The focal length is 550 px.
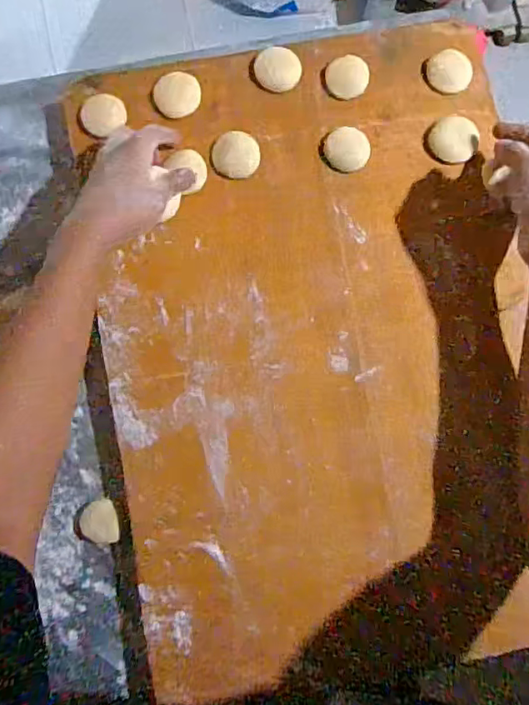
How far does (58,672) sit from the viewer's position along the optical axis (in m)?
0.516

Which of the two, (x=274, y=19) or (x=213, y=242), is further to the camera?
(x=274, y=19)

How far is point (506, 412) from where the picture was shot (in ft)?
1.591

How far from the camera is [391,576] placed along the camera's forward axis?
49.5 centimetres

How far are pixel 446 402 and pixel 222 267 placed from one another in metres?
0.245

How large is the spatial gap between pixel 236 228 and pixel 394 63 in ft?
0.769

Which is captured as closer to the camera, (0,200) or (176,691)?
(176,691)

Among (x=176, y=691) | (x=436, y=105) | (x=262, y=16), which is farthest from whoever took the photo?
(x=262, y=16)

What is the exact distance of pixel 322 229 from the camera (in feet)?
1.772

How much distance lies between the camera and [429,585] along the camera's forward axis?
48.5cm

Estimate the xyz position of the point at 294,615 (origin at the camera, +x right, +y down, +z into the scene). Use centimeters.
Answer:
(2.7, 23.3, 49.8)

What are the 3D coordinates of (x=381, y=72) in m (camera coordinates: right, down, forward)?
(0.119, -0.283, 0.551)

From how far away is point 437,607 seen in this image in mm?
478

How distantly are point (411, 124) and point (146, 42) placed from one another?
1.492 meters

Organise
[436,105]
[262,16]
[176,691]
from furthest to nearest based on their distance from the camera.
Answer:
[262,16]
[436,105]
[176,691]

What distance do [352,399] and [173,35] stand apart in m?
1.548

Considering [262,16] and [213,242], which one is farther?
[262,16]

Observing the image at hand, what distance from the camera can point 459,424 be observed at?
0.503 m

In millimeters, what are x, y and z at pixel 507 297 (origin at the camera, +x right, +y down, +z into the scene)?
(230, -52, 519)

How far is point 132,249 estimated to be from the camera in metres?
0.531

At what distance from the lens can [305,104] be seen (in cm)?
54.9

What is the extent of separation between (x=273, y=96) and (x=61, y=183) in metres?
0.239

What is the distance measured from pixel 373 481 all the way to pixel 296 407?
0.319 feet
